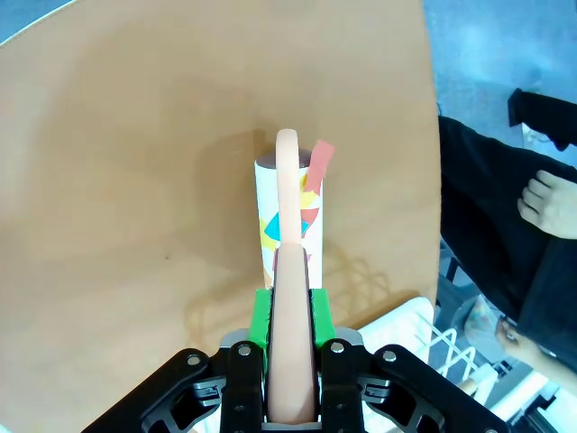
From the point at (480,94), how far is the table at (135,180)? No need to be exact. about 63 inches
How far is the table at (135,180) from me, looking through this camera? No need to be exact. about 8 inches
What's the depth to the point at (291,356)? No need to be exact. about 4 inches
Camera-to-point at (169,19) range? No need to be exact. about 6 inches
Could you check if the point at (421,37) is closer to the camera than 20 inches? yes
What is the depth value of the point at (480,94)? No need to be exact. about 51 inches
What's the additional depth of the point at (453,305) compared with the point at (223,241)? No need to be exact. about 41 inches
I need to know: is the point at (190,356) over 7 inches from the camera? no
